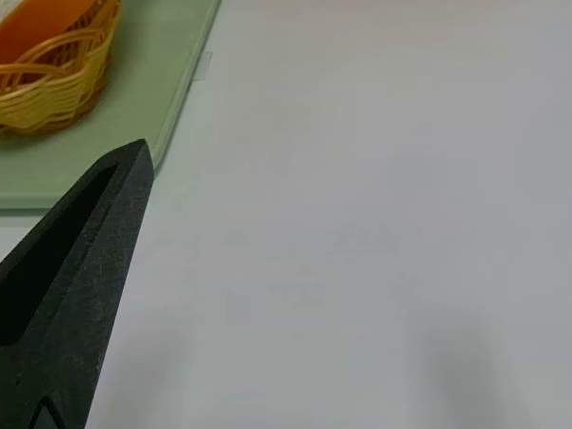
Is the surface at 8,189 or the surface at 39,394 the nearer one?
the surface at 39,394
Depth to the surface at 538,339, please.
about 8.2 inches
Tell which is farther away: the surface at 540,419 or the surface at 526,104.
the surface at 526,104
